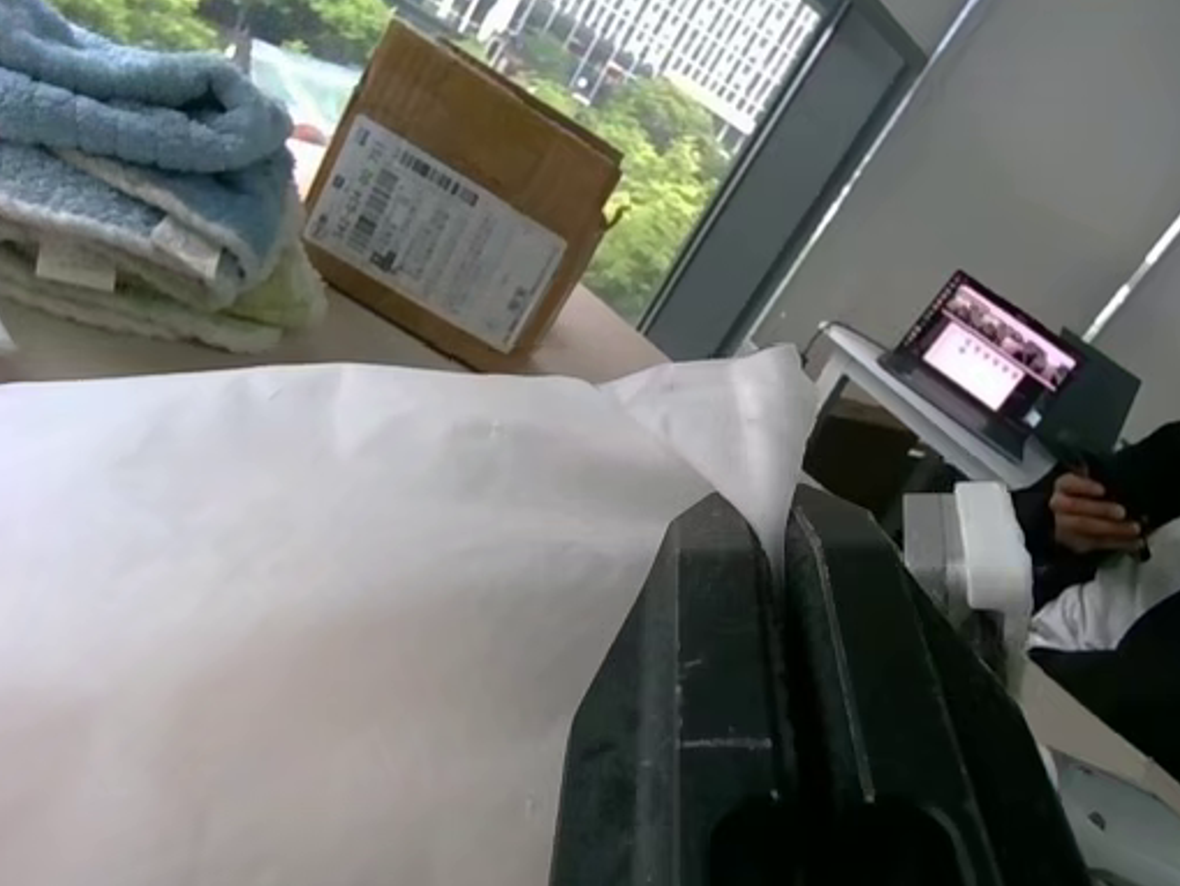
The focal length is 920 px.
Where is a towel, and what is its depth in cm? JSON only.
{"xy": [28, 75], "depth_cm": 33.1}
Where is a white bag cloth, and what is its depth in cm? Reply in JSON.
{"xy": [274, 628], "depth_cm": 8.8}
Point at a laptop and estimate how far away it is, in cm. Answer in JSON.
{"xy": [975, 357], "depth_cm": 108.4}
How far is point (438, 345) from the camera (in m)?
0.52
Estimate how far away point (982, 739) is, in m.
0.06
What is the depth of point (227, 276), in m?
0.36
